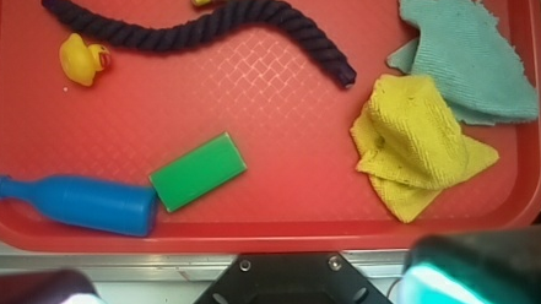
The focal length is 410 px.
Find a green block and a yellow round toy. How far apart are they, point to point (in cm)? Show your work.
Green block: at (198, 171), depth ≈ 26.8 cm
Yellow round toy: at (80, 58), depth ≈ 26.2 cm
Difference in the image plane ≈ 10.7 cm
Depth difference = 26.8 - 26.2 = 0.6 cm
Distance = √(difference in the image plane² + depth difference²) = √(10.7² + 0.6²) = 10.7 cm
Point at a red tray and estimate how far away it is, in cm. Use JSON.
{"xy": [9, 38], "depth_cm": 28.0}
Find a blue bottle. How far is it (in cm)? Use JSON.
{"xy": [82, 204], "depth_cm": 25.2}
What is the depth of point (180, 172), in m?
0.27
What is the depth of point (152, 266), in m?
0.28
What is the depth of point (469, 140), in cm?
28.0
